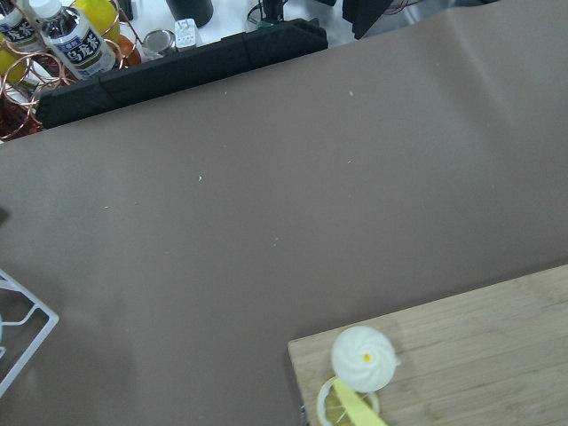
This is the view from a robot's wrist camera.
range to the spot at pixel (x=207, y=197)	49.1 cm.
depth reading for the spot at pixel (x=552, y=387)	37.8 cm.
the spot at pixel (x=89, y=265) observed depth	47.9 cm.
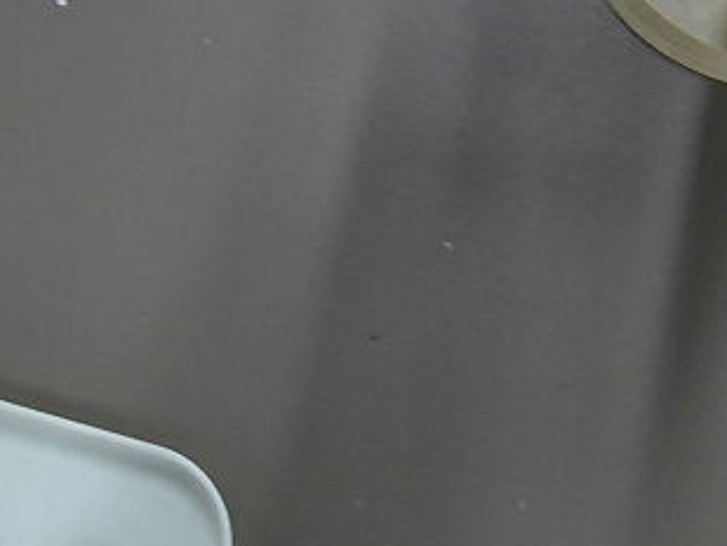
range to the spot at pixel (x=154, y=511)	38.6 cm.
depth reading for the spot at pixel (x=285, y=450)	39.1 cm.
the spot at pixel (x=8, y=262) observed depth	41.1 cm.
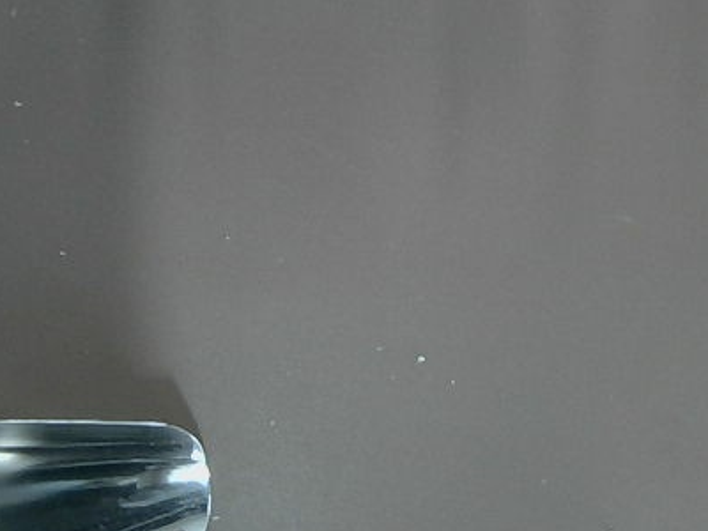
range to the spot at pixel (x=632, y=300)	37.9 cm.
depth reading for the spot at pixel (x=230, y=335)	36.5 cm.
the spot at pixel (x=344, y=11) observed depth	35.7 cm.
